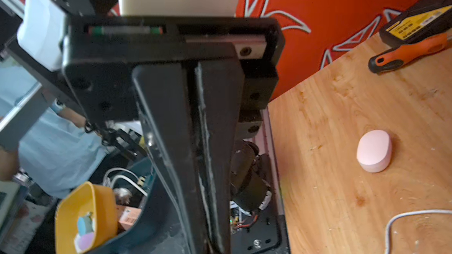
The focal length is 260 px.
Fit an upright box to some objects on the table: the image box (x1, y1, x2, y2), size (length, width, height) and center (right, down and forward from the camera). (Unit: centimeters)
pink oval case: [357, 130, 392, 173]; [5.5, 4.0, 2.6]; [21.9, 4.0, 36.7] cm

